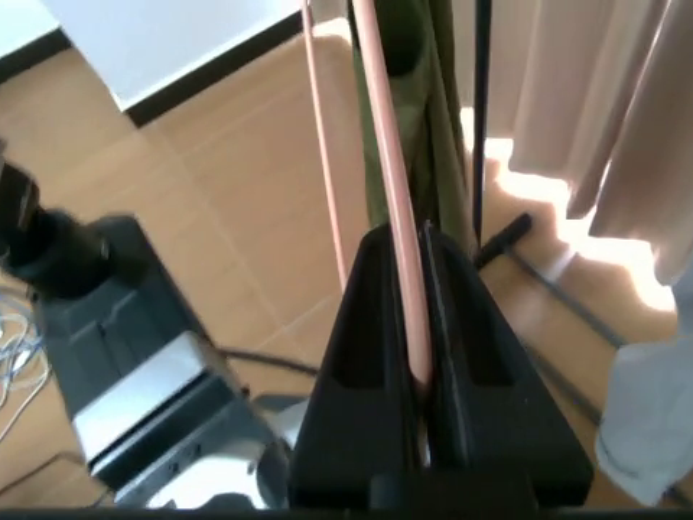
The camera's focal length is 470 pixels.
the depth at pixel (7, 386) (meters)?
1.269 meters
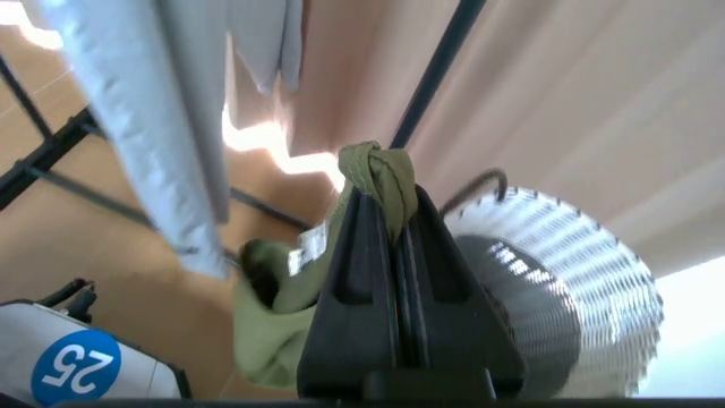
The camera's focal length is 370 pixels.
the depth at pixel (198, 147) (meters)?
0.433 meters
